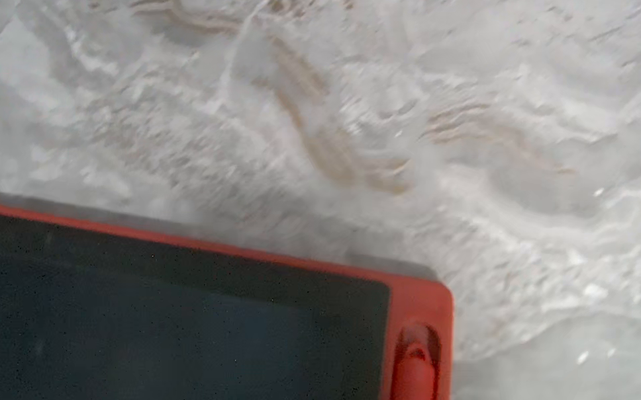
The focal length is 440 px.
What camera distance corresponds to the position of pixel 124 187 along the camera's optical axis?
0.103 metres

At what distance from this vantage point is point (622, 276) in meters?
0.100

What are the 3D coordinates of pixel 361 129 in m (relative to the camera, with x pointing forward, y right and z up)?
(0.102, 0.009, 0.015)

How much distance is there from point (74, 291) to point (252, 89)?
0.203ft

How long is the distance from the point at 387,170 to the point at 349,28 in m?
0.032

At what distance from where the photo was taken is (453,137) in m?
0.101

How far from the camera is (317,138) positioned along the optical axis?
0.103m

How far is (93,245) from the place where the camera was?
0.339 ft

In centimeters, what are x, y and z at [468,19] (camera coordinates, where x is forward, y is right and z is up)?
(10.1, 3.3, 3.8)

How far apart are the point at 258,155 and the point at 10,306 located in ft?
0.224

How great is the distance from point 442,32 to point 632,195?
5.3 centimetres

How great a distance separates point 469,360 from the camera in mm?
100

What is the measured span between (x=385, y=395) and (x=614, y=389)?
0.049m

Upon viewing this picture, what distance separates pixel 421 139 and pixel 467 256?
27 millimetres

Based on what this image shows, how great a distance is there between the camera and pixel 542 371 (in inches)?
3.90

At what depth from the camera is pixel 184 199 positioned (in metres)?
0.103

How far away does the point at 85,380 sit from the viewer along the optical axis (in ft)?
0.324

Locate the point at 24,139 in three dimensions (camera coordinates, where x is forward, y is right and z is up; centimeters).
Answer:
(10.4, -7.2, 1.4)
